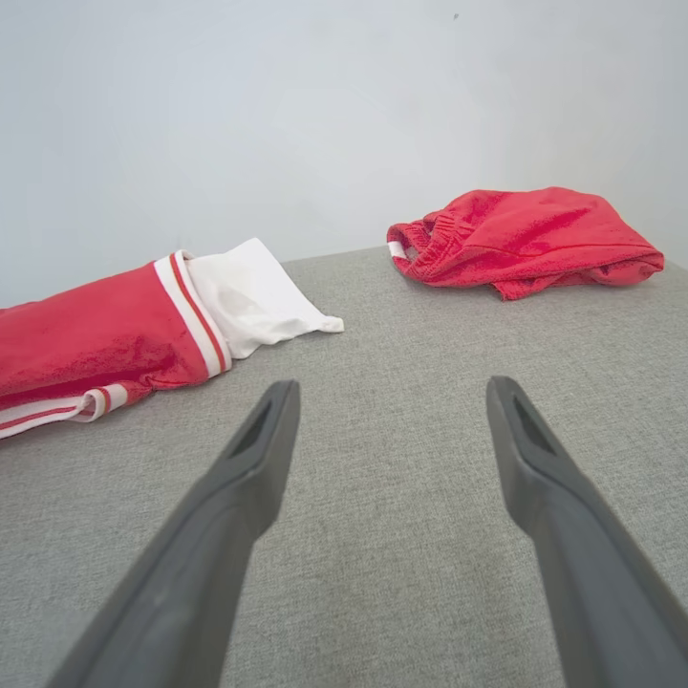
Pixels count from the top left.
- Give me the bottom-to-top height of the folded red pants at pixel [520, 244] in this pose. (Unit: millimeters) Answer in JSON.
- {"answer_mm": 47}
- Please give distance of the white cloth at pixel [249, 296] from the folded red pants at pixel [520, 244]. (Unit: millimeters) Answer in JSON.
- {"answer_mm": 199}
